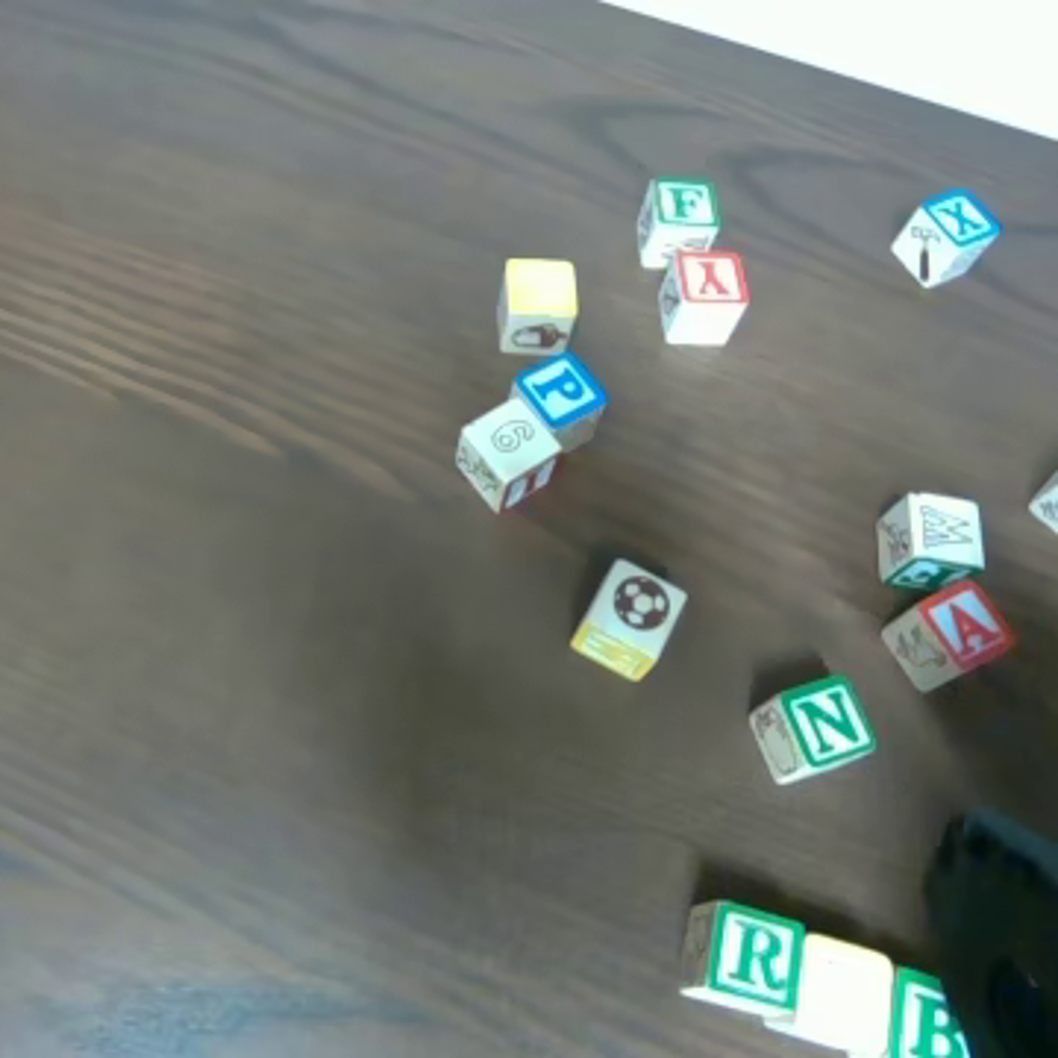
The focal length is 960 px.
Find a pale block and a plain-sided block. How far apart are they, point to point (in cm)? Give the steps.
Pale block: pixel (509, 445), depth ≈ 38.1 cm
Plain-sided block: pixel (633, 615), depth ≈ 35.4 cm
Difference across the image ≈ 7.9 cm
Depth difference = 38.1 - 35.4 = 2.7 cm
Total distance = √(difference across the image² + depth difference²) = √(7.9² + 2.7²) = 8.3 cm
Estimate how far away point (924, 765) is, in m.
0.371
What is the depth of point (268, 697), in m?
0.360
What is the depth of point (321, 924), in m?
0.327
